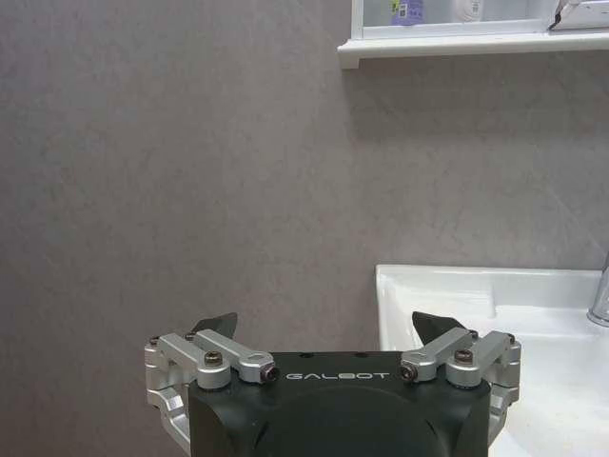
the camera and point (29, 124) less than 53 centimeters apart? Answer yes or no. No.
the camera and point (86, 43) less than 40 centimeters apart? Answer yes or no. No.
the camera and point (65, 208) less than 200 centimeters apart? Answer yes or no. Yes.
